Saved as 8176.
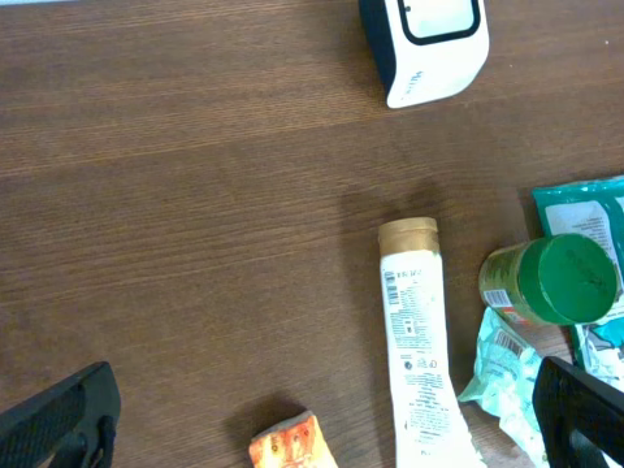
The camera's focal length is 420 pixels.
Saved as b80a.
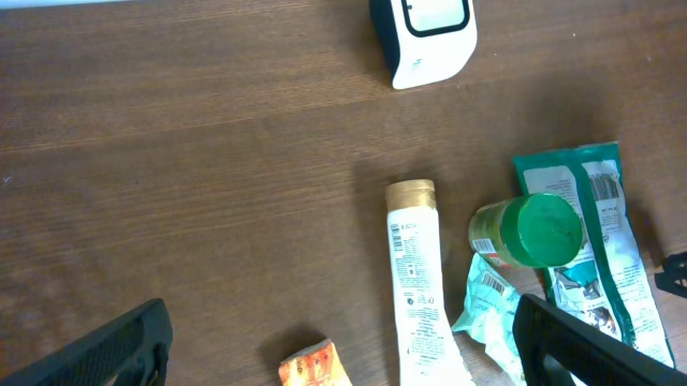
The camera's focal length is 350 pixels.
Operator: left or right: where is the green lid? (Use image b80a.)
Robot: Right.
